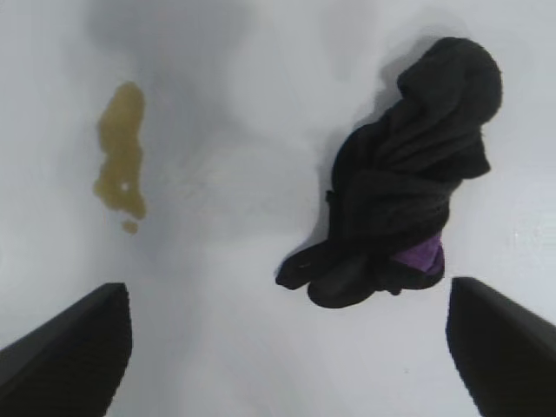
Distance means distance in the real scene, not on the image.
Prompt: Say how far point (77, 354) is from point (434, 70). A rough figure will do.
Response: Approximately 0.18 m.

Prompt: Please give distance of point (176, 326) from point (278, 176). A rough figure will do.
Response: About 0.11 m, straight-line.

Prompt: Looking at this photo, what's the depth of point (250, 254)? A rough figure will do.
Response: It's roughly 0.26 m from the lens.

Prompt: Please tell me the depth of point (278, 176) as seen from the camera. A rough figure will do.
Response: 0.25 m, roughly.

